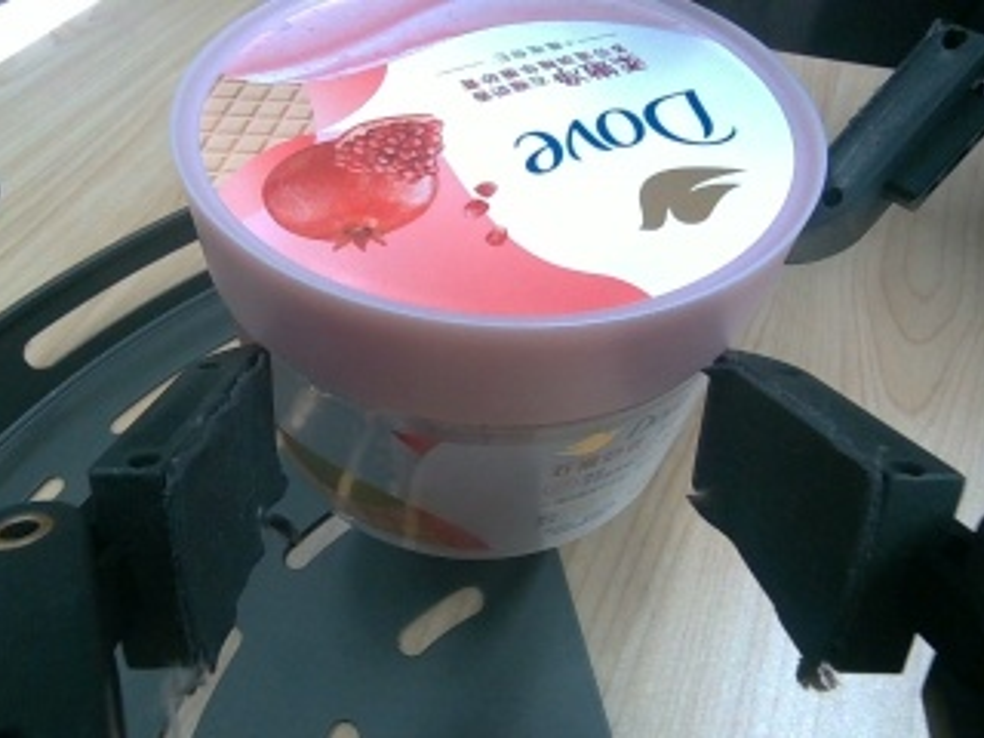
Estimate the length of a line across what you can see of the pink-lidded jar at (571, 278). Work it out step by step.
Physical size ≈ 6.7 cm
Opposite edges: (216, 278), (773, 278)
Size in the image = 773 − 216 = 557 px
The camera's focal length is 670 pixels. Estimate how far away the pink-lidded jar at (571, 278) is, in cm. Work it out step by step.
Distance = focal length × physical size ÷ size in the image = 670 × 6.7 ÷ 557 = 8.1 cm
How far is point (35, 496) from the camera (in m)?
0.207
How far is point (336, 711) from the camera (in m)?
0.165
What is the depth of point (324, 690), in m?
0.168
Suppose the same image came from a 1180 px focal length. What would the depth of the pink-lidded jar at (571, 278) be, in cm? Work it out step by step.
Distance = focal length × physical size ÷ size in the image = 1180 × 6.7 ÷ 557 = 14.2 cm
